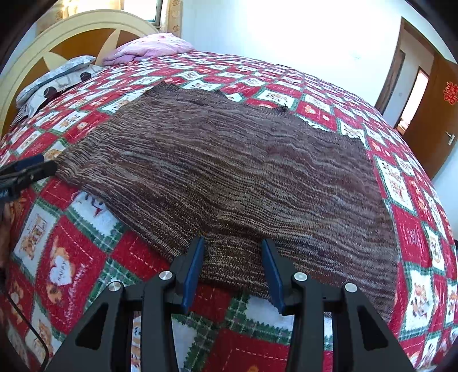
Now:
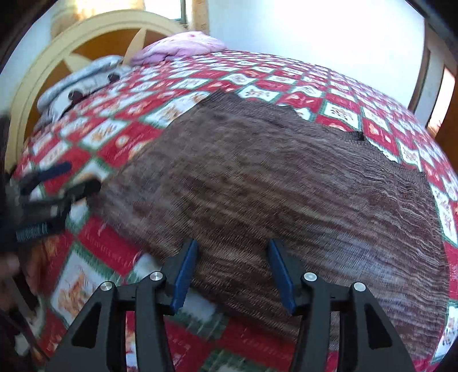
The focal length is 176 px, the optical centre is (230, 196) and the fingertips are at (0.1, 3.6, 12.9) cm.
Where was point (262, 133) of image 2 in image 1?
[183, 109]
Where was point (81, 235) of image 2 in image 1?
[42, 191]
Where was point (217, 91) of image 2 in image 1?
[161, 83]
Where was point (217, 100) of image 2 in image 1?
[158, 90]
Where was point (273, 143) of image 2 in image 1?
[190, 115]
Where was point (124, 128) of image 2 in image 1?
[86, 116]
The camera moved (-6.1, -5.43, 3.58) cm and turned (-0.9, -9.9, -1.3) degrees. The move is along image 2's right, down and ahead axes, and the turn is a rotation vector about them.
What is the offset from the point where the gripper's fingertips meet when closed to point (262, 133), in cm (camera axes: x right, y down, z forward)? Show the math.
Match in image 1: (183, 109)
Lens distortion: too large to triangulate
Depth by eye ~ 19.1 cm
Right of the camera ~ 3.6 cm
Down from the camera ~ -7.3 cm
From the fingertips = (right, down, depth) - fingertips = (3.6, -7.3, 19.1) - (0.1, 3.6, 12.9) = (3.5, -10.9, 6.2) cm
Between the fingers? no
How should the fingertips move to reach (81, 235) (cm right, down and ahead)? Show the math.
Match in image 1: (42, 191)
Lens distortion: too large to triangulate
Depth by eye ~ 12.2 cm
Right of the camera ~ -14.4 cm
Down from the camera ~ 3.8 cm
From the fingertips = (right, down, depth) - fingertips = (-14.4, 3.8, 12.2) - (0.1, 3.6, 12.9) = (-14.5, 0.2, -0.7) cm
Between the fingers? no
